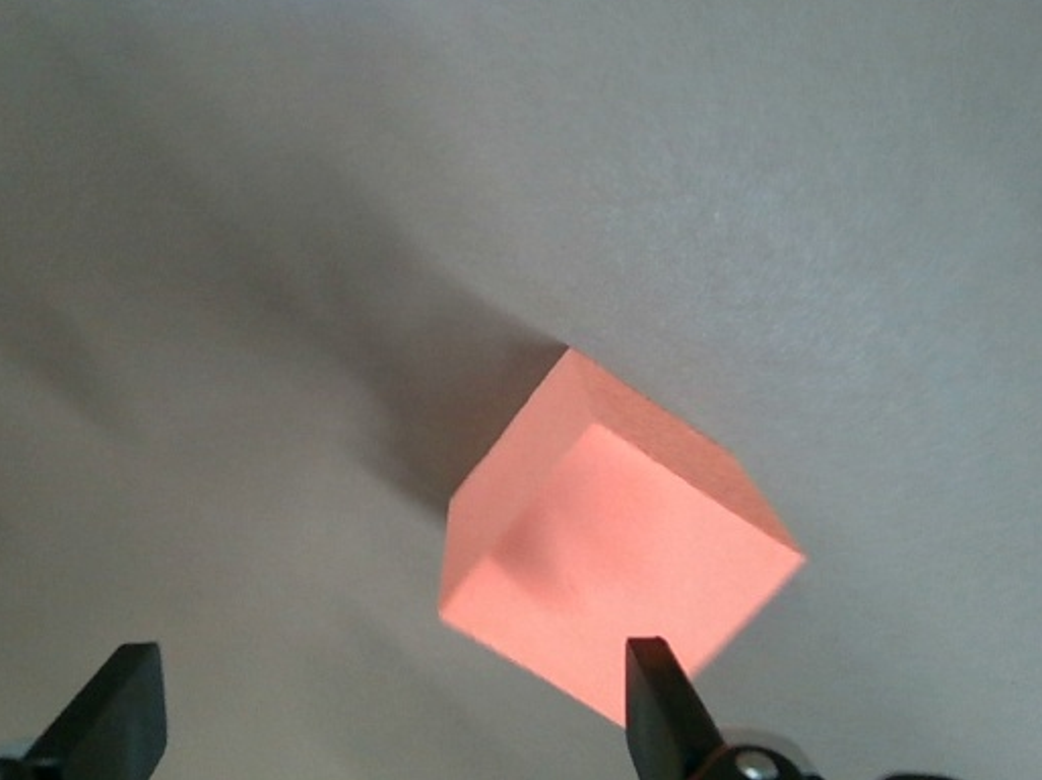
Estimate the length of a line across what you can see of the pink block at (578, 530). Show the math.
Physical span ≈ 7.9 cm
Opposite edges: (485, 458), (724, 644)
Span in the image = √((724 - 485)² + (644 - 458)²) = 303 px
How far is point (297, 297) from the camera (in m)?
0.228
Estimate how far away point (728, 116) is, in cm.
20.8
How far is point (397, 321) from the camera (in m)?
0.228
